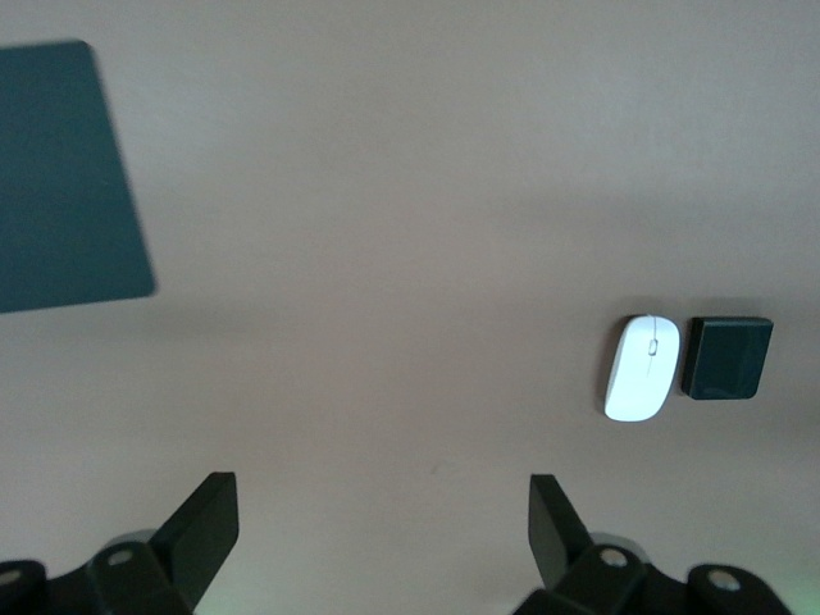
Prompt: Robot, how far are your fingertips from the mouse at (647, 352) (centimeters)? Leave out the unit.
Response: 38.1

